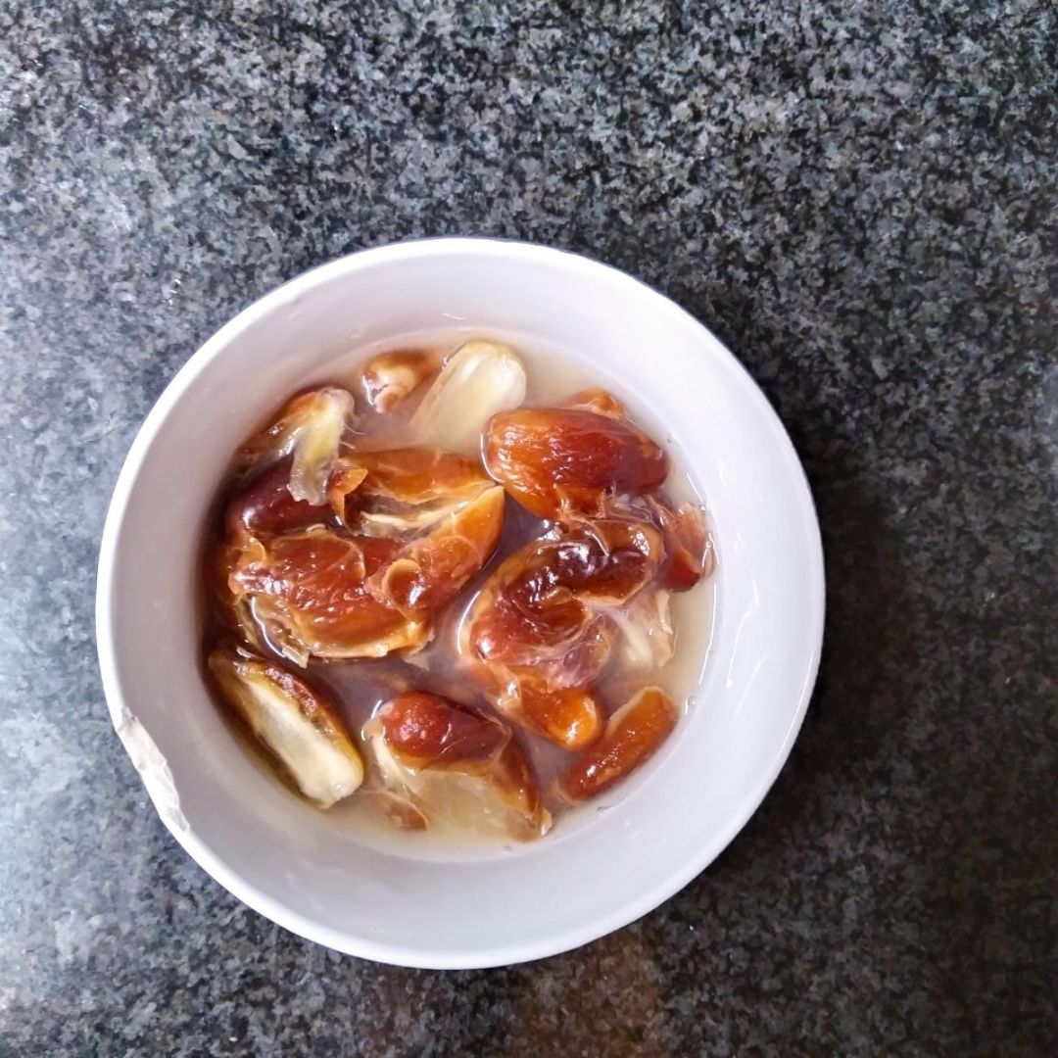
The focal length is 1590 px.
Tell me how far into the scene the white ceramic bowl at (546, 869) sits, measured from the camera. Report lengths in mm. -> approximately 293 mm
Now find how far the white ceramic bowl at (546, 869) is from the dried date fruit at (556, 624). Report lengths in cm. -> approximately 4.5 cm
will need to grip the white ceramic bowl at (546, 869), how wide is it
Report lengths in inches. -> approximately 5.1 in
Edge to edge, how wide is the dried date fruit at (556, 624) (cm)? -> approximately 2.6 cm
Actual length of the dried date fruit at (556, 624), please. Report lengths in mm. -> approximately 41 mm
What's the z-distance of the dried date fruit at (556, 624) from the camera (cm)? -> approximately 29.3 cm
